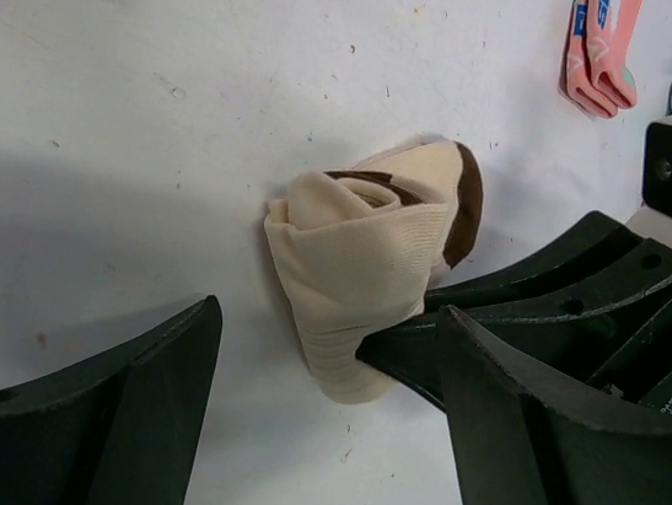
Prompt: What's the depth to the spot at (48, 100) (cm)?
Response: 11.9 cm.

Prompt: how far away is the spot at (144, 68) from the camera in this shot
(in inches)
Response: 5.2 in.

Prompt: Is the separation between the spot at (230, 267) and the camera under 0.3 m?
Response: Yes.

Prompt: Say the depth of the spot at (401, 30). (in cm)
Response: 20.1 cm.

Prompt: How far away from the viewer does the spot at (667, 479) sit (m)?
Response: 0.046 m.

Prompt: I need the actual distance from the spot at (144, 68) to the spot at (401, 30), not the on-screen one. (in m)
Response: 0.113 m.

